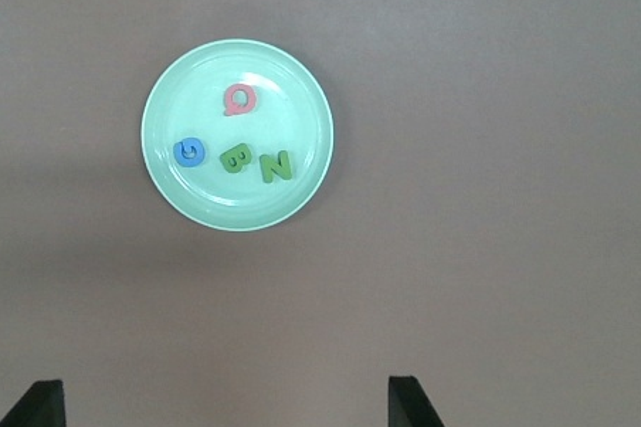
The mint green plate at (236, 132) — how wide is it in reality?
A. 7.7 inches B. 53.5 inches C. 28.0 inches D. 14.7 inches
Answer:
A
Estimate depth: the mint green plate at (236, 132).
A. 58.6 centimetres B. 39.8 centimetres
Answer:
A
